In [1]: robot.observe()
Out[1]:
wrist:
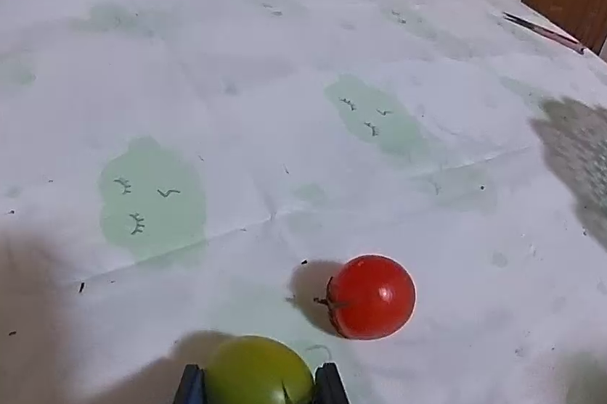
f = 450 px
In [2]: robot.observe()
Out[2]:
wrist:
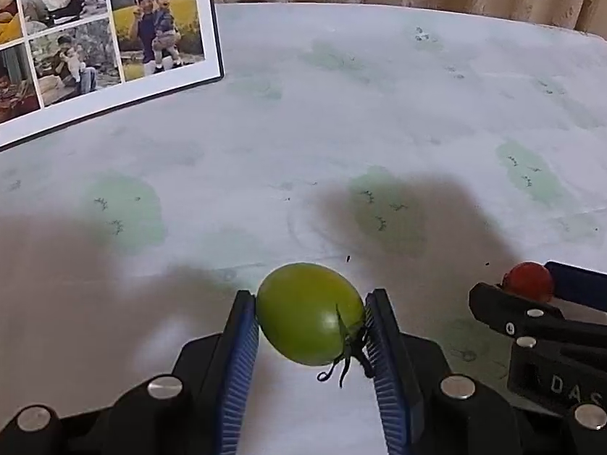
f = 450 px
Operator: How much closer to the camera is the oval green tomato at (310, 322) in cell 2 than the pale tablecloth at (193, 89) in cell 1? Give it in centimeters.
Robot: 11.3
